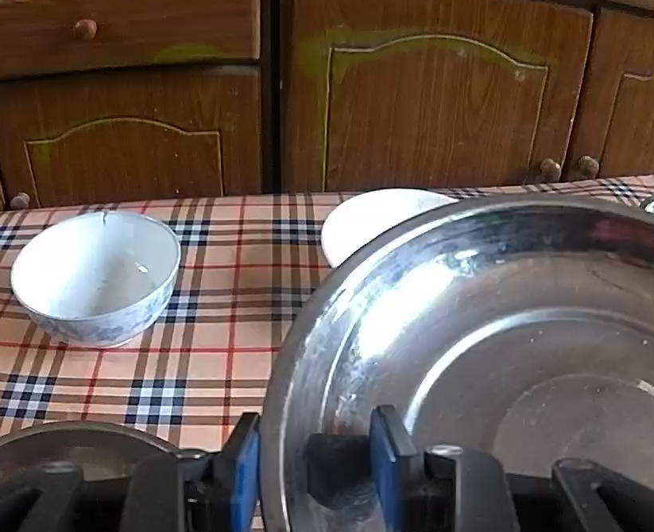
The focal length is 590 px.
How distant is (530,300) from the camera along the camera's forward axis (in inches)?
8.05

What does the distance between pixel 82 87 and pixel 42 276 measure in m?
0.352

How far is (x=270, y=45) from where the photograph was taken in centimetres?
68.7

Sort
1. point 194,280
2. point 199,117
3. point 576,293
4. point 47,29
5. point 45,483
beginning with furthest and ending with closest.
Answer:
point 199,117, point 47,29, point 194,280, point 576,293, point 45,483

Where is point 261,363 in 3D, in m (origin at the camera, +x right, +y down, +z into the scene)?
(-0.049, 0.072, 0.439)

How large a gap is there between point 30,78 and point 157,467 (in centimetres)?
72.2

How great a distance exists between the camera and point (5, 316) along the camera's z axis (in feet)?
1.490

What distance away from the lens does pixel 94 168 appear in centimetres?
75.2

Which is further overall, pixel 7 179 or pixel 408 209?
pixel 7 179

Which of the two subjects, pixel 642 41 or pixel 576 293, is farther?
pixel 642 41

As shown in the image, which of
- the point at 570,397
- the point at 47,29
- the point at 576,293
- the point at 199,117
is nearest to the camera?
the point at 570,397

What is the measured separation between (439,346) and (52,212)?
522mm

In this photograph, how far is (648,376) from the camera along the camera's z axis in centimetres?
18.8

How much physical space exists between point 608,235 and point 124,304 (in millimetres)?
380

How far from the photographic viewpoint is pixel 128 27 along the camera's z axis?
61.7 centimetres

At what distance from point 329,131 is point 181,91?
192 millimetres

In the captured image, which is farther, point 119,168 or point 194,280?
point 119,168

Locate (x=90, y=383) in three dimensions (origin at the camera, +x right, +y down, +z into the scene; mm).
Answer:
(-176, 86, 410)

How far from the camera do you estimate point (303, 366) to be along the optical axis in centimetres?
15.9

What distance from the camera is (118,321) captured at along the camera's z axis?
15.05 inches

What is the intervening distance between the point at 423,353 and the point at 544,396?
0.143 feet

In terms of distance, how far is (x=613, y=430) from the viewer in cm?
17.5

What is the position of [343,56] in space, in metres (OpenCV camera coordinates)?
(0.020, -0.249, 0.674)
